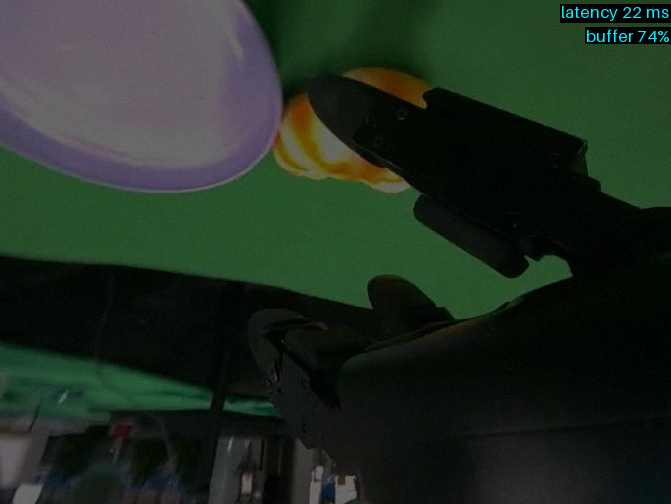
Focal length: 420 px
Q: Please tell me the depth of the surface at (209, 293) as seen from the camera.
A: 86.7 centimeters
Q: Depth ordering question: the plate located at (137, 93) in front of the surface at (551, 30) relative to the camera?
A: No
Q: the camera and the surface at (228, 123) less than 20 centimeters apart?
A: No
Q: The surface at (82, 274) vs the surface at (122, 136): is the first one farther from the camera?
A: Yes
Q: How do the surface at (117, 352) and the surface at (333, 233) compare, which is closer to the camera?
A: The surface at (333, 233)
